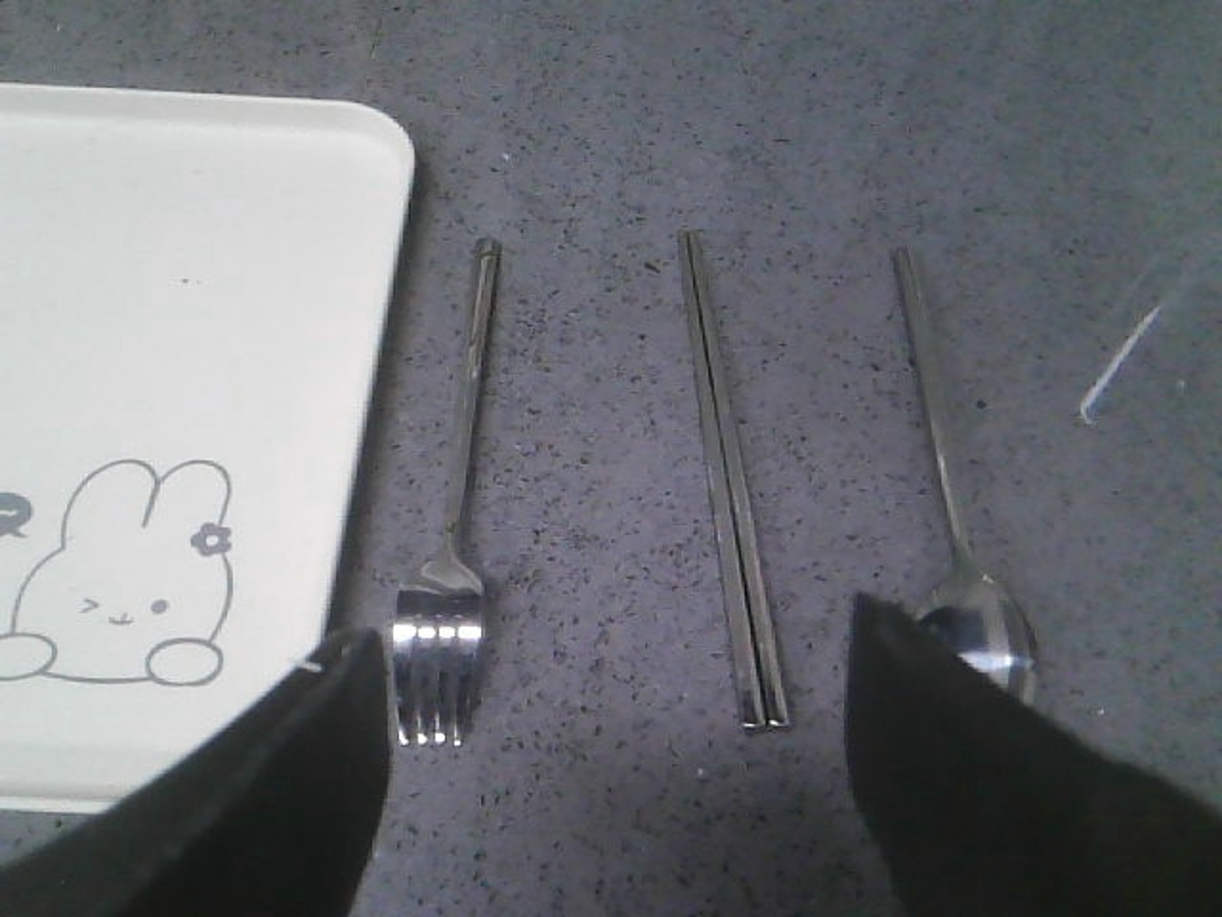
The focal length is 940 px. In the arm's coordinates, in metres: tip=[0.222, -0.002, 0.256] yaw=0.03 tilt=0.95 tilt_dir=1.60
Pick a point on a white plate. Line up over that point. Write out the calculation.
White plate: pixel (201, 243)
Spot straight below the gripper: (632, 888)
Offset right in the image ≈ -0.153 m
Offset up in the image ≈ 0.217 m
Image right, in the arm's axes = (cos(yaw), sin(yaw)) = (cos(0.03), sin(0.03)) = (1.000, 0.030)
Image up, in the arm's axes = (-sin(yaw), cos(yaw)) = (-0.030, 1.000)
Move = offset right × image right + offset up × image up = -0.153 × (1.000, 0.030) + 0.217 × (-0.030, 1.000) = (-0.160, 0.212) m
Target = tip + move = (0.222, -0.002) + (-0.160, 0.212) = (0.062, 0.210) m
Distance to move = √((-0.160)² + 0.212²) = 0.266 m
Already lined up (within 0.02 m)? 0.266 ≥ 0.02, so no
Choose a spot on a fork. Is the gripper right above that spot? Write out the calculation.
Fork: pixel (440, 612)
Spot straight below the gripper: (632, 888)
Offset right in the image ≈ -0.054 m
Offset up in the image ≈ 0.073 m
Image right, in the arm's axes = (cos(yaw), sin(yaw)) = (cos(0.03), sin(0.03)) = (1.000, 0.030)
Image up, in the arm's axes = (-sin(yaw), cos(yaw)) = (-0.030, 1.000)
Move = offset right × image right + offset up × image up = -0.054 × (1.000, 0.030) + 0.073 × (-0.030, 1.000) = (-0.056, 0.071) m
Target = tip + move = (0.222, -0.002) + (-0.056, 0.071) = (0.166, 0.069) m
Distance to move = √((-0.056)² + 0.071²) = 0.090 m
Lined up (within 0.02 m)? 0.090 ≥ 0.02, so no
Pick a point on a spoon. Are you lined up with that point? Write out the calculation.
Spoon: pixel (969, 612)
Spot straight below the gripper: (632, 888)
Offset right in the image ≈ 0.102 m
Offset up in the image ≈ 0.074 m
Image right, in the arm's axes = (cos(yaw), sin(yaw)) = (cos(0.03), sin(0.03)) = (1.000, 0.030)
Image up, in the arm's axes = (-sin(yaw), cos(yaw)) = (-0.030, 1.000)
Move = offset right × image right + offset up × image up = 0.102 × (1.000, 0.030) + 0.074 × (-0.030, 1.000) = (0.100, 0.077) m
Target = tip + move = (0.222, -0.002) + (0.100, 0.077) = (0.322, 0.075) m
Distance to move = √(0.100² + 0.077²) = 0.126 m
Lined up (within 0.02 m)? 0.126 ≥ 0.02, so no
